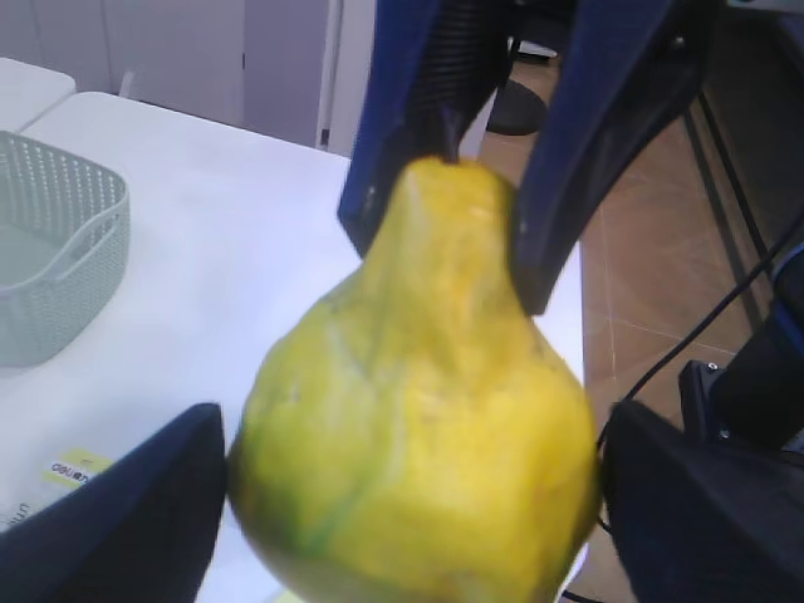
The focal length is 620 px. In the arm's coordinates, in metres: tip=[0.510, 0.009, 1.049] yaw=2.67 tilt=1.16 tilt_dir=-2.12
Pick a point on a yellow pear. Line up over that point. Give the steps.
Yellow pear: pixel (415, 459)
Going straight down, the gripper lands at: (414, 443)
Offset right in the image ≈ -0.005 m
Offset up in the image ≈ -0.017 m
Image right, in the arm's axes = (cos(yaw), sin(yaw)) = (cos(2.67), sin(2.67)) = (-0.891, 0.454)
Image up, in the arm's axes = (-sin(yaw), cos(yaw)) = (-0.454, -0.891)
Move = offset right × image right + offset up × image up = -0.005 × (-0.891, 0.454) + (-0.017) × (-0.454, -0.891) = (0.012, 0.013) m
Target = tip + move = (0.510, 0.009) + (0.012, 0.013) = (0.522, 0.022) m
Distance to move = √(0.012² + 0.013²) = 0.018 m
Already lined up (within 0.02 m)? 0.018 < 0.02, so yes
